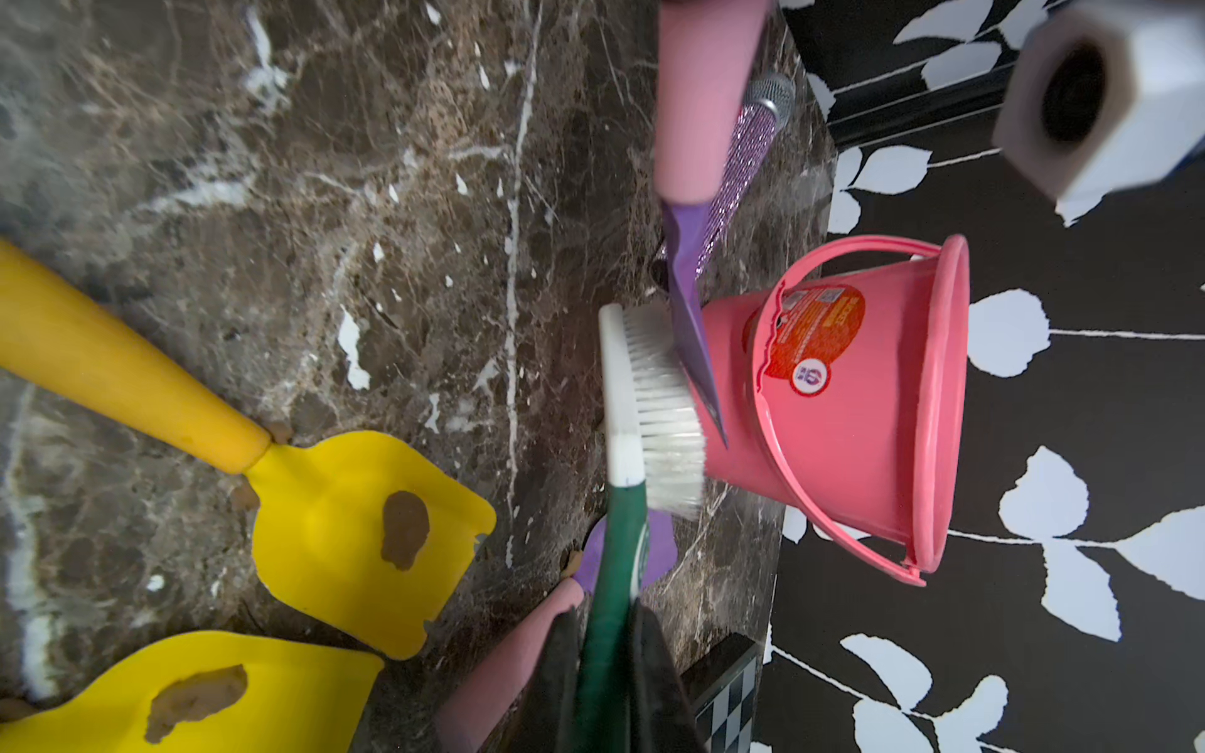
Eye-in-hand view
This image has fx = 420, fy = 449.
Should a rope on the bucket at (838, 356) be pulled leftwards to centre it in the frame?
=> yes
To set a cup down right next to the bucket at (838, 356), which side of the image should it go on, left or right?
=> right
